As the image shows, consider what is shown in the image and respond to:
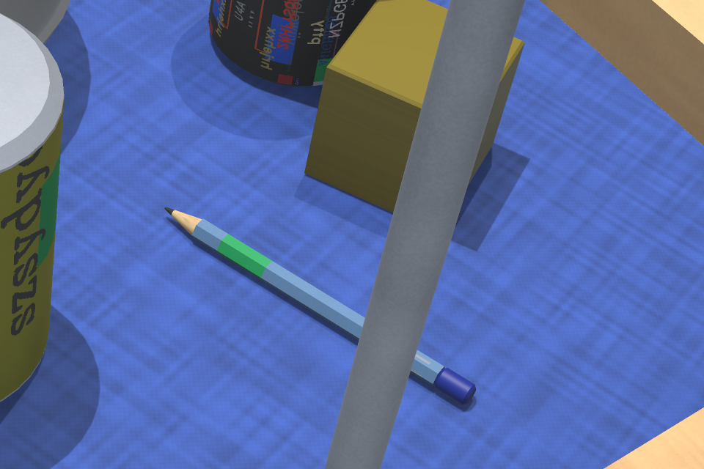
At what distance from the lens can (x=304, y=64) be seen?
0.641 metres

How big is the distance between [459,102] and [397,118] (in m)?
0.270

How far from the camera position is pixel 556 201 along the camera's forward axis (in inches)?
25.12

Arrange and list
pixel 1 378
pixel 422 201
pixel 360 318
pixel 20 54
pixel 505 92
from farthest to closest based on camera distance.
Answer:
1. pixel 505 92
2. pixel 360 318
3. pixel 1 378
4. pixel 20 54
5. pixel 422 201

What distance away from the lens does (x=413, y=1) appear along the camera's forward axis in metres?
0.618

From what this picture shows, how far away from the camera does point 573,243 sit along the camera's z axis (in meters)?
0.625

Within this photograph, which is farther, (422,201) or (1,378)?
(1,378)

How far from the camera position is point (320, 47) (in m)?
0.636

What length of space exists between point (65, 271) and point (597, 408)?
0.180m

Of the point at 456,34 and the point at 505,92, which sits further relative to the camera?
the point at 505,92

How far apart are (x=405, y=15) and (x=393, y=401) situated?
0.830 feet

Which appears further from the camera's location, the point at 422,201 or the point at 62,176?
the point at 62,176

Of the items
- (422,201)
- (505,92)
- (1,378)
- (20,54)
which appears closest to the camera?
(422,201)

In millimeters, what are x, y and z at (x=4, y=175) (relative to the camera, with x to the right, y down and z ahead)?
(-91, -15, 460)

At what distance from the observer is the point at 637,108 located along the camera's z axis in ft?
2.235

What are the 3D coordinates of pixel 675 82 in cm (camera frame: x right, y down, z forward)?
(5.2, -2.4, 28.0)

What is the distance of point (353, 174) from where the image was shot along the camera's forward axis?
24.21 inches

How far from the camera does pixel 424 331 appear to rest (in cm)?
58.6

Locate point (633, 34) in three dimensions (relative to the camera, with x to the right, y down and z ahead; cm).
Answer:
(4.6, -3.2, 28.4)

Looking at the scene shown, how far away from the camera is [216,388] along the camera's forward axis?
55.5 cm

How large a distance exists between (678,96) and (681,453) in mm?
287

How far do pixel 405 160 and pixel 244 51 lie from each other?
0.083m

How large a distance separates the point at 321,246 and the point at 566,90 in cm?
13.5
